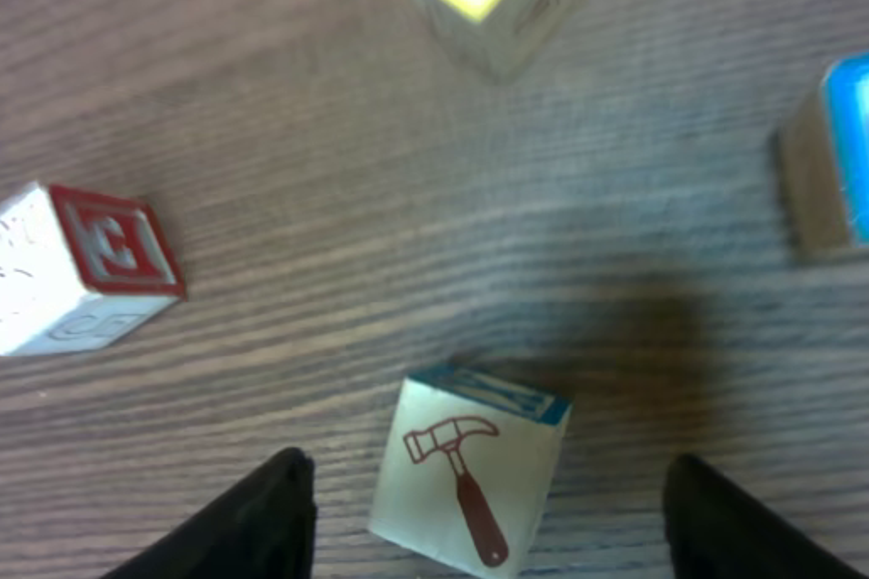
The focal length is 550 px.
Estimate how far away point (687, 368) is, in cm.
12.0
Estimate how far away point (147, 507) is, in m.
0.15
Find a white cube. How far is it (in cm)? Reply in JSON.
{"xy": [75, 275], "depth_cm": 12.1}
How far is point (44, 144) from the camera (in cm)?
16.3
